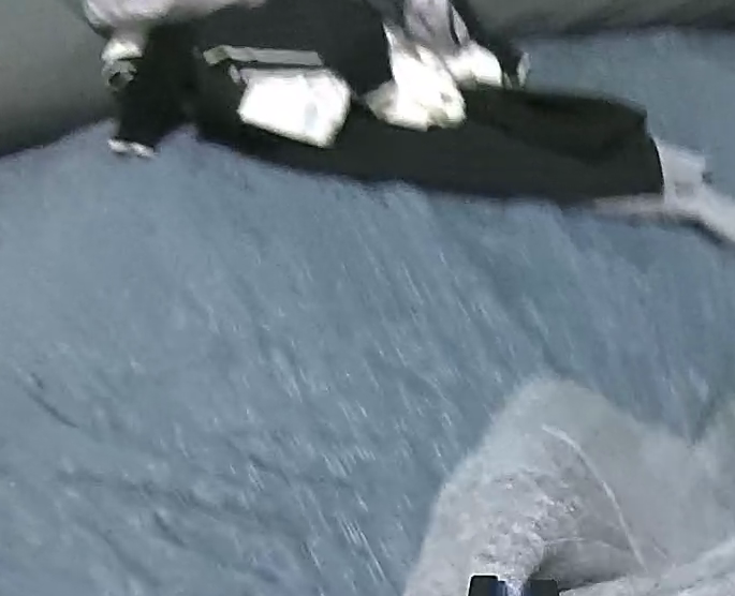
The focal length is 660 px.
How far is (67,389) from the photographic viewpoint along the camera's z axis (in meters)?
0.479

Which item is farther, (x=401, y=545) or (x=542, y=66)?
(x=542, y=66)

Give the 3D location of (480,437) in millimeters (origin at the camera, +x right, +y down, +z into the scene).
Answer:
(73, 91, 418)

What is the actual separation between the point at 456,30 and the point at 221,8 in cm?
26.8

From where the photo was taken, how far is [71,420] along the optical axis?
455 mm

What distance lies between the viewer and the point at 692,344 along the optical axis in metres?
0.467

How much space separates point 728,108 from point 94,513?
0.841 meters

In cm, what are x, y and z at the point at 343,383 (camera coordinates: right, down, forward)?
(-1.7, 5.9, 46.0)

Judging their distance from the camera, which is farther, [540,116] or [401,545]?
[540,116]

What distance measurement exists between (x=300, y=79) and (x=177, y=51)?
162 millimetres

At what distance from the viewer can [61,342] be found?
20.46 inches

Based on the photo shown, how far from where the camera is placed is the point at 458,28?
2.438 feet

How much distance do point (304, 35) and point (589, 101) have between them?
31.4cm

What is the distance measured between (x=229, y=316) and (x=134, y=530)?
191mm

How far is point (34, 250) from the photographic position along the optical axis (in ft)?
2.045

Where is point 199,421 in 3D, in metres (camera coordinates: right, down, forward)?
(-0.118, 0.081, 0.445)

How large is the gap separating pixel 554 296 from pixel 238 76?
403 mm

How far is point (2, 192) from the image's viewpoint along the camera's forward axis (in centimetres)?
71.7

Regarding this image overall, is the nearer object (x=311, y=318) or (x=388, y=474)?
(x=388, y=474)

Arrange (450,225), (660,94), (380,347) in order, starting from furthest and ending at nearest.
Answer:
1. (660,94)
2. (450,225)
3. (380,347)

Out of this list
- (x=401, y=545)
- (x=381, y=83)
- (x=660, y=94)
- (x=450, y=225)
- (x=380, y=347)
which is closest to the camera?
(x=401, y=545)

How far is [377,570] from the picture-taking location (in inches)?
13.97

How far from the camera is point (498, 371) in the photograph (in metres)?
0.458
